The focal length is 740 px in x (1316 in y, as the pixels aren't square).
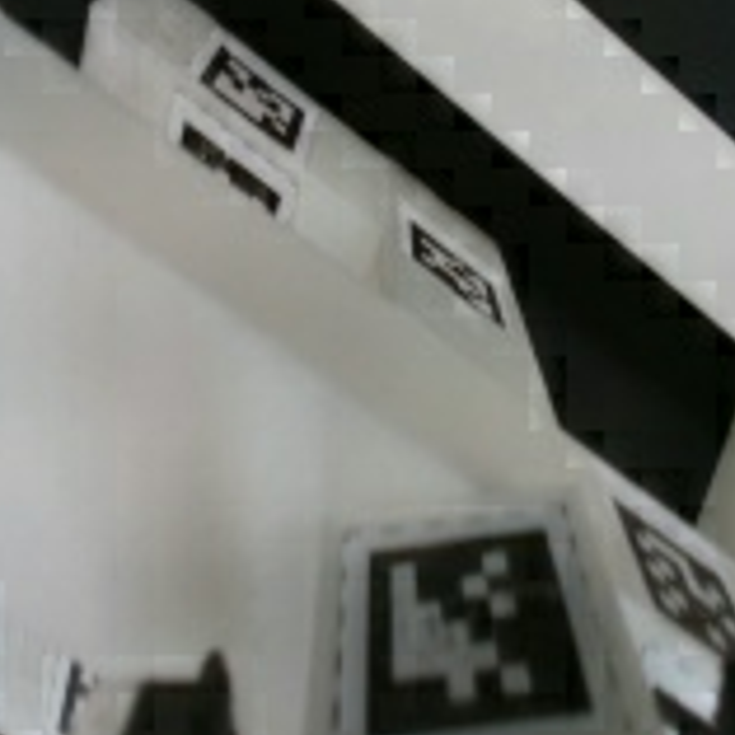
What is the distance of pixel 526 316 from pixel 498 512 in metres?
0.105

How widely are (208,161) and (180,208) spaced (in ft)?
0.175

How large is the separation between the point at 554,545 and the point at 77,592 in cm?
5.3

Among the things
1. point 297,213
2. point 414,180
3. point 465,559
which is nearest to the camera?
point 465,559

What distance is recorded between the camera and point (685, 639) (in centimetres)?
9.3

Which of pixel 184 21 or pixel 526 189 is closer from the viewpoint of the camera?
pixel 184 21

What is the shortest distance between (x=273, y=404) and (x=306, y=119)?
8.4cm

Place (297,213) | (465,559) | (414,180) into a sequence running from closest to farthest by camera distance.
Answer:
1. (465,559)
2. (297,213)
3. (414,180)

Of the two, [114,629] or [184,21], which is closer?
[114,629]

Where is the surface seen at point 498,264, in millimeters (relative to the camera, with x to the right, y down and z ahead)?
(30, -13, 166)

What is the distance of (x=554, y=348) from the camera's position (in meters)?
0.185

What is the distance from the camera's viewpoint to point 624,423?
0.188 meters

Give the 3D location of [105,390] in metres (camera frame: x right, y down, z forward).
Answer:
(-0.028, 0.001, 0.082)

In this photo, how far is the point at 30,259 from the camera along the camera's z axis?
8.0 centimetres

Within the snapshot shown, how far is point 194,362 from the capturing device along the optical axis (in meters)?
0.081

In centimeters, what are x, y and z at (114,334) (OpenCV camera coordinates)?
(-2.7, -0.2, 8.1)

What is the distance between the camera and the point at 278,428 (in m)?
0.083

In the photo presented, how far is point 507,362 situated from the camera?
5.07 inches

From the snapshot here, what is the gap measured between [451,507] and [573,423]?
11.3 cm

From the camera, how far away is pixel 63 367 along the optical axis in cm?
8.2

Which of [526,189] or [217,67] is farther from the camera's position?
[526,189]

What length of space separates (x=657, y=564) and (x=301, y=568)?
0.050 meters

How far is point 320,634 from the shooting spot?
0.238ft
